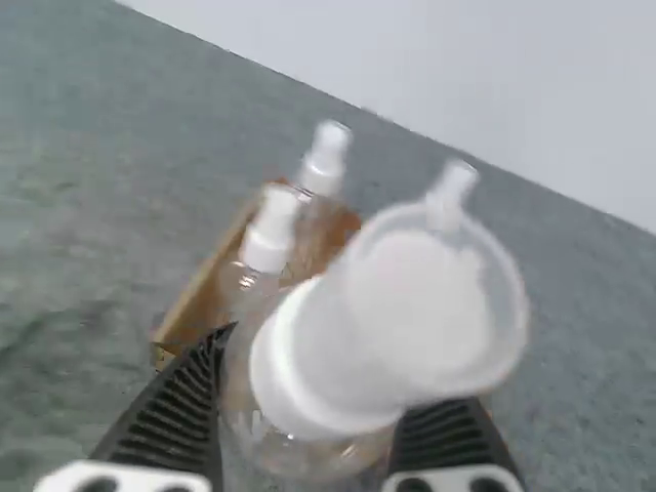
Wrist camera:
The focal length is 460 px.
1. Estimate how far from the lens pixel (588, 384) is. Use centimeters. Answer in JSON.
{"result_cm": 42.5}
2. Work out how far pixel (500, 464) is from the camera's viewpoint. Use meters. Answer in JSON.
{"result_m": 0.081}
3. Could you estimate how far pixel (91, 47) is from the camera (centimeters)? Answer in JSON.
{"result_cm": 51.6}
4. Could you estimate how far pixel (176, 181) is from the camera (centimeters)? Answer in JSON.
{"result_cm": 44.8}
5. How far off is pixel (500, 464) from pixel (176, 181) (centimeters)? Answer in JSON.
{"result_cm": 42.3}
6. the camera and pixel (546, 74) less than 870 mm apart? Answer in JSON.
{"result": true}
